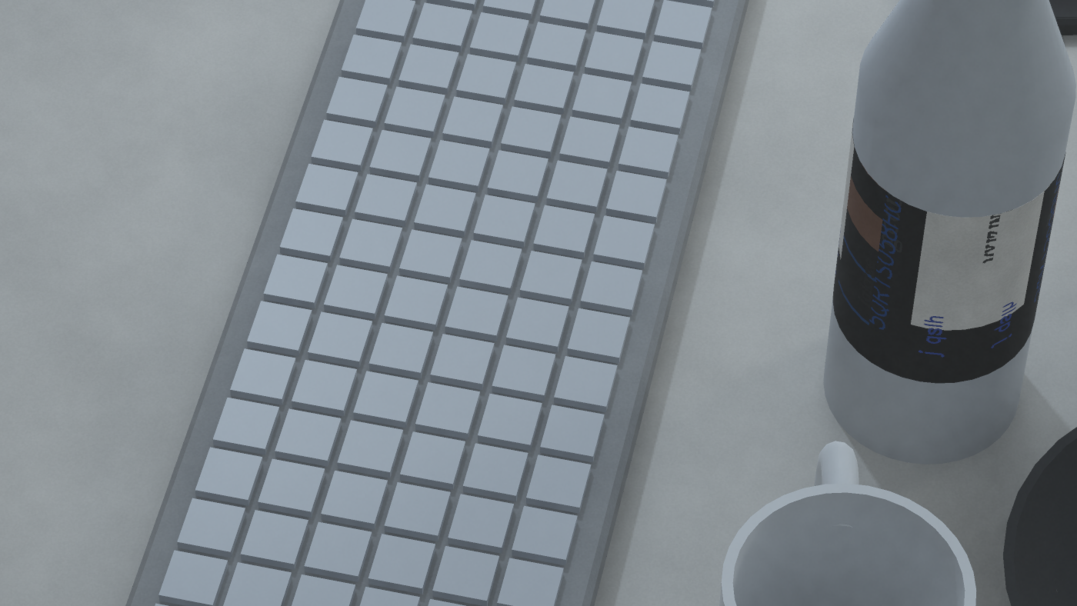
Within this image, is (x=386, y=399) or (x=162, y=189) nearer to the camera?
(x=386, y=399)

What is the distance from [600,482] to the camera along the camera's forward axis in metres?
1.069

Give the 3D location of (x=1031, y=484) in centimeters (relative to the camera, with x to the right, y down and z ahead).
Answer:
(14.3, 5.2, 105.0)

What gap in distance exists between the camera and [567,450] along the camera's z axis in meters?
1.073

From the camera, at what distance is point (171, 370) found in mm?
1112

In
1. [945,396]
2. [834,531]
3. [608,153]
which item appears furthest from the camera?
[608,153]

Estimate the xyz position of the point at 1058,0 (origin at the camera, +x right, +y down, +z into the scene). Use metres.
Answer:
(0.172, -0.100, 1.202)

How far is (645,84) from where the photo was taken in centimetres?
116.5

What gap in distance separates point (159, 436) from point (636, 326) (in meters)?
0.148

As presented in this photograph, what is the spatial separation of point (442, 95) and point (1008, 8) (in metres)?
0.254

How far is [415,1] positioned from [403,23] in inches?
0.53

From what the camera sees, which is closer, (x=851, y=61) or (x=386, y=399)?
(x=386, y=399)

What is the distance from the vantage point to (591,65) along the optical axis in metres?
1.170

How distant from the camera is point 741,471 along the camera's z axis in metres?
1.090

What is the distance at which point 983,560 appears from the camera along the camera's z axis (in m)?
1.070

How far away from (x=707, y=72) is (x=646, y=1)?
3.4cm

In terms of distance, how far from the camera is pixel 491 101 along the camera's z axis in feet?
3.816

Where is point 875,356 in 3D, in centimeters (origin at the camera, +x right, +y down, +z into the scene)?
(9.9, 1.6, 106.2)

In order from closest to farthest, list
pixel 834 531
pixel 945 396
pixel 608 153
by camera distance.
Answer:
pixel 834 531, pixel 945 396, pixel 608 153

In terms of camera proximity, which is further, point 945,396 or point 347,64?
point 347,64

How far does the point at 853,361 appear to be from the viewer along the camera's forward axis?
42.26 inches

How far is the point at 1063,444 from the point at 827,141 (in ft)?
0.522

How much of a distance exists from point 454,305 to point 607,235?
0.055 meters
